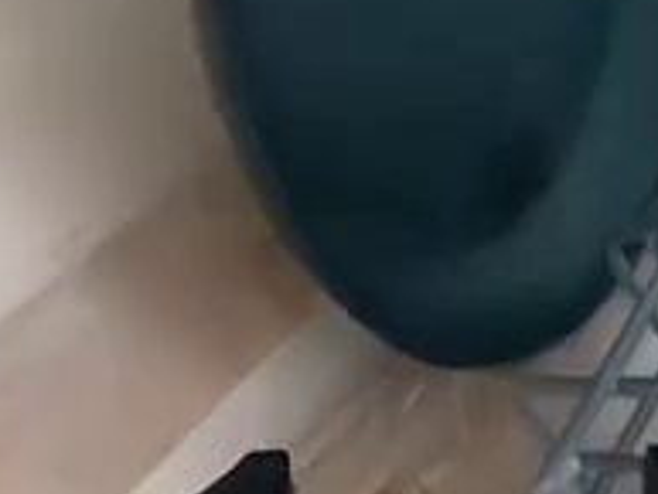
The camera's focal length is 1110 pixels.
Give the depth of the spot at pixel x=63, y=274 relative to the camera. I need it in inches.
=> 8.9in
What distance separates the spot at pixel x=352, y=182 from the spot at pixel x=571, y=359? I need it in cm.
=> 9.1cm
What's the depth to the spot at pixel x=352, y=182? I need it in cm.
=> 24.7cm
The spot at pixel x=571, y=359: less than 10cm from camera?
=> No
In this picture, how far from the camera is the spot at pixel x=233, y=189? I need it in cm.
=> 24.8cm
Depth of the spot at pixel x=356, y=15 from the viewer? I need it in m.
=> 0.247m
